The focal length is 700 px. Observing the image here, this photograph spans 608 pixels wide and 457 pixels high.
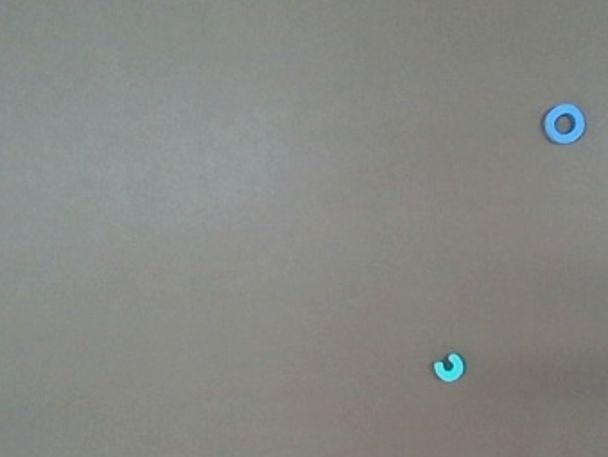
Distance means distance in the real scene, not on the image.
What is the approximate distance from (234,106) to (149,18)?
0.327 feet

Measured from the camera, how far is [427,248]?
60.3 cm

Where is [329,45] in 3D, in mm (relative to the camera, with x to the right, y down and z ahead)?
(24, -154, 610)

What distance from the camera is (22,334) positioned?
25.73 inches

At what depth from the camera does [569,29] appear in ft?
1.909

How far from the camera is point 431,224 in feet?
1.976

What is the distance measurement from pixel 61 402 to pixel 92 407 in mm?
28

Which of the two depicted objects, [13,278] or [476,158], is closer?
[476,158]

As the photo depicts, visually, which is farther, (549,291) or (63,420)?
(63,420)

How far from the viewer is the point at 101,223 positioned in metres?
0.641

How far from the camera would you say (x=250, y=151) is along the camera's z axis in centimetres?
62.1

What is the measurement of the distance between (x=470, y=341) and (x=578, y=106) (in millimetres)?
225

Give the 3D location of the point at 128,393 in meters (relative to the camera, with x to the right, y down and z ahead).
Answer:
(-0.156, 0.149, 0.643)

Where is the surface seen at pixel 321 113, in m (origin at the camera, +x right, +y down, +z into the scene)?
(0.017, -0.097, 0.612)

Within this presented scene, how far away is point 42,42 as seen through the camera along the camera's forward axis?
64.1 centimetres

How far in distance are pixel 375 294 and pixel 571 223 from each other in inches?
7.22

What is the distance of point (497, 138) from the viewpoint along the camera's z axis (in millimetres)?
593

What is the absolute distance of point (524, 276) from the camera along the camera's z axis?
1.945 ft

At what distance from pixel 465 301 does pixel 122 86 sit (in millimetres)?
347

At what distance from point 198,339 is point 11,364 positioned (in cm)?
16.9

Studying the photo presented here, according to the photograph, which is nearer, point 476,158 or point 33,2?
point 476,158
